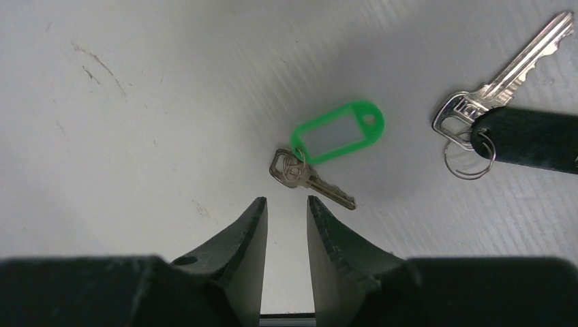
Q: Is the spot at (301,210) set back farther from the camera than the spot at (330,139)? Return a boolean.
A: True
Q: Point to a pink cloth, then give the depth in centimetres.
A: I can't find the pink cloth in this picture.
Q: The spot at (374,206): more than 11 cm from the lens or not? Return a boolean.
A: True
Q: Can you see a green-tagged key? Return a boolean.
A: True
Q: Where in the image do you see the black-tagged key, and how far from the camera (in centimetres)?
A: (528,139), 10.8 cm
